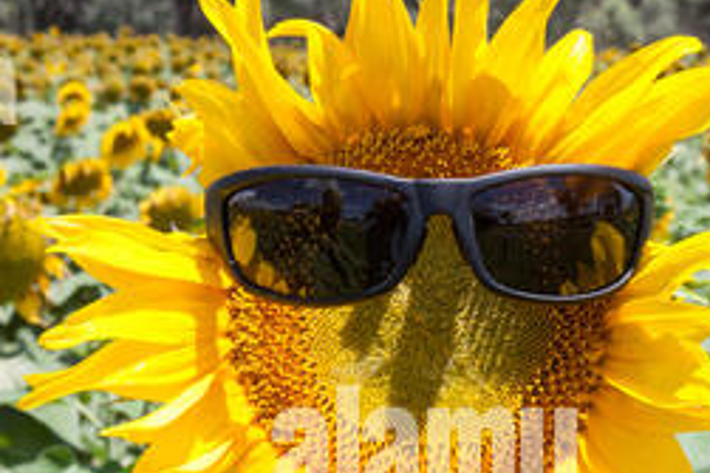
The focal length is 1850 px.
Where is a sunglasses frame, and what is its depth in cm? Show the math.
Pixel: (417, 222)
Opposite edges: (207, 222), (649, 222)
Apparent size = 649 - 207 = 442 px
Actual size ≈ 14.0 cm
Distance = focal length * actual size / apparent size = 1850 * 14.0 / 442 = 58.6 cm
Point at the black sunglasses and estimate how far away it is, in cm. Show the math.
Pixel: (394, 216)
Opposite edges: (207, 228), (649, 228)
Apparent size = 649 - 207 = 442 px
Actual size ≈ 14.2 cm
Distance = focal length * actual size / apparent size = 1850 * 14.2 / 442 = 59.4 cm
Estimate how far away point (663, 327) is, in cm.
60.7
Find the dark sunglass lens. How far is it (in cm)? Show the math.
Pixel: (318, 236)
Opposite edges: (227, 236), (403, 239)
Apparent size = sqrt((403 - 227)^2 + (239 - 236)^2) = 176 px
Actual size ≈ 5.7 cm
Distance = focal length * actual size / apparent size = 1850 * 5.7 / 176 = 59.9 cm
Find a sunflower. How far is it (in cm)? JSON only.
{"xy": [420, 324], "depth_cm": 62.7}
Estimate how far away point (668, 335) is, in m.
0.607
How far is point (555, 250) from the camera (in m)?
0.603
